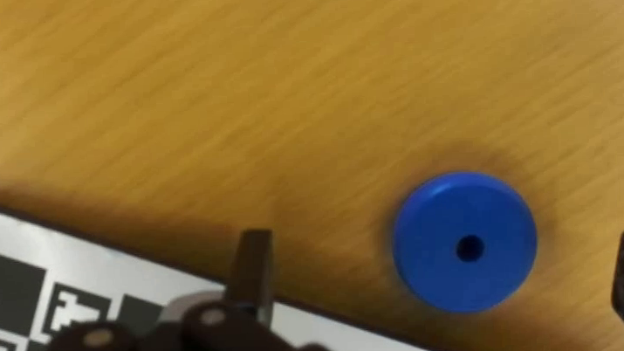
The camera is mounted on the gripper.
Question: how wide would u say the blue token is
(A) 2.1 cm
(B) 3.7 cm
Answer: (B) 3.7 cm

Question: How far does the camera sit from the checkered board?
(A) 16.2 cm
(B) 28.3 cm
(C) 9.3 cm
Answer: (A) 16.2 cm

